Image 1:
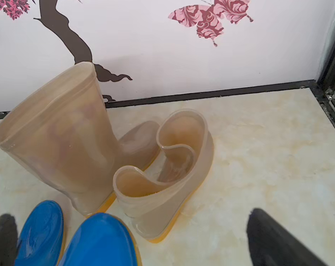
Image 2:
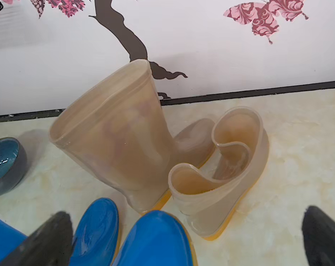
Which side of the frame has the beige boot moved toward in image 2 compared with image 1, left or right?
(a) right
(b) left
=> (a) right
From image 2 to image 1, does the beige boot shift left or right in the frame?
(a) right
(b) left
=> (b) left
